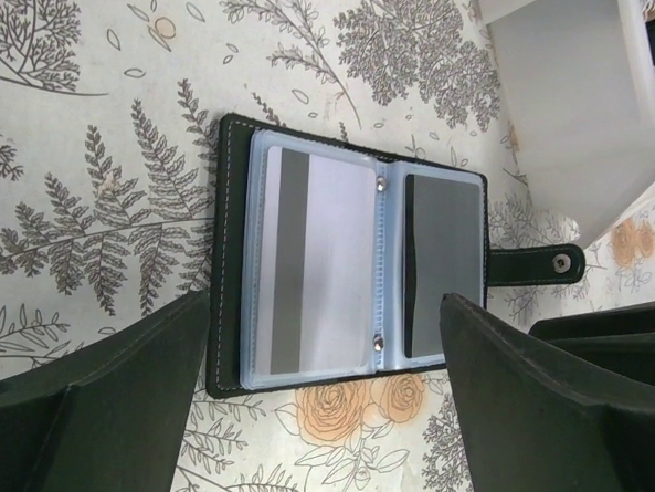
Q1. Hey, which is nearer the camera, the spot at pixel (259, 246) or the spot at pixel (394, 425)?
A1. Comparing the spot at pixel (259, 246) with the spot at pixel (394, 425), the nearer to the camera is the spot at pixel (259, 246).

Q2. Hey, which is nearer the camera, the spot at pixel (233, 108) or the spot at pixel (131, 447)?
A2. Comparing the spot at pixel (233, 108) with the spot at pixel (131, 447), the nearer to the camera is the spot at pixel (131, 447).

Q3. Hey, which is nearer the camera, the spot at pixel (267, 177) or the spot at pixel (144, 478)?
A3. Comparing the spot at pixel (267, 177) with the spot at pixel (144, 478), the nearer to the camera is the spot at pixel (144, 478).

